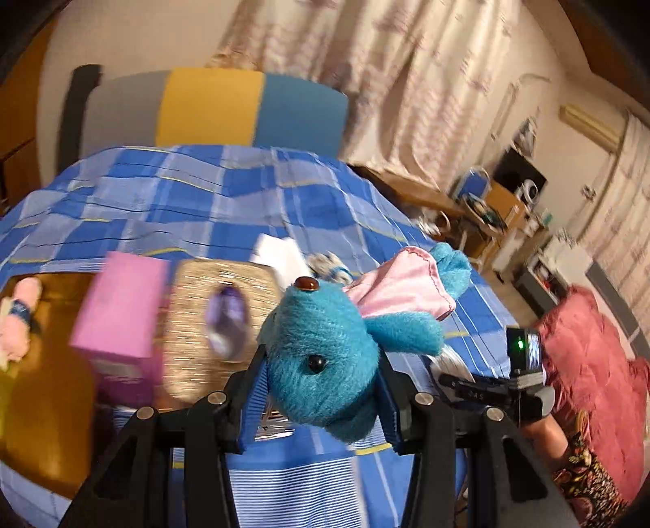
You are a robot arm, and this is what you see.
(1) Distance of the surface at <394, 163> from the lens?
A: 46.9 inches
B: 22.8 inches
C: 15.9 inches
D: 32.7 inches
Solution: A
(2) What's the depth to the surface at <122, 155>?
A: 18.8 inches
B: 37.5 inches
Solution: A
(3) quick check: the surface at <375, 487> or the surface at <193, 142> closer to cam?
A: the surface at <375, 487>
B: the surface at <193, 142>
Solution: A
(4) Which of the surface at <268, 224> and the surface at <525, 209> is at the greater distance from the camera?
A: the surface at <525, 209>
B: the surface at <268, 224>
Solution: A
(5) How far does the surface at <230, 124> lie from the point of view of this shot?
A: 29.4 inches
B: 7.1 inches
C: 14.5 inches
Solution: A
(6) Work out how far the surface at <375, 487> is from the surface at <122, 155>.
A: 35.6 inches
B: 54.5 inches
C: 23.2 inches
Solution: A
